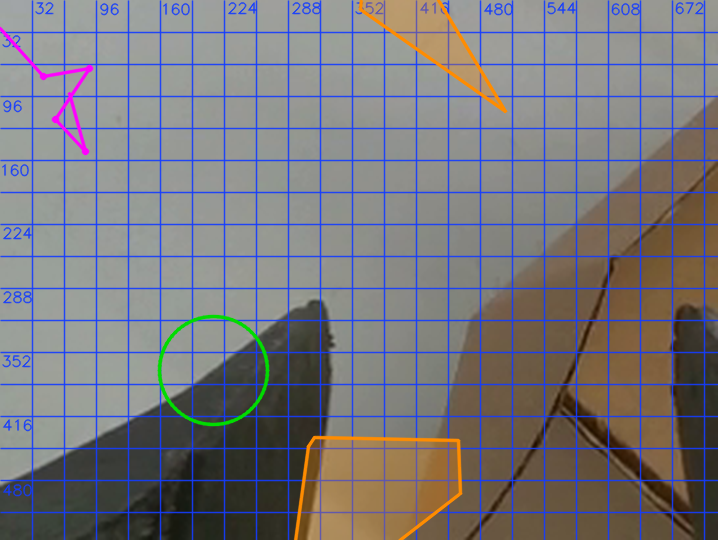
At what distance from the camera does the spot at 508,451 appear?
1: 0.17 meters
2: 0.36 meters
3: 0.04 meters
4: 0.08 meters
1: 0.17 meters

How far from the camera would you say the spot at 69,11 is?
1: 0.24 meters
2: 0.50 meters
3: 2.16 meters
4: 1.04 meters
2: 0.50 meters

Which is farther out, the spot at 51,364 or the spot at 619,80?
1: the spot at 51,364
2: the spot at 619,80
2: the spot at 619,80

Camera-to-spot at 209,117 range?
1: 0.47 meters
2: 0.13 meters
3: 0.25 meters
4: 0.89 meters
1: 0.47 meters

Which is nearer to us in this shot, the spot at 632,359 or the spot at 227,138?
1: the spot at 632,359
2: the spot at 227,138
1: the spot at 632,359

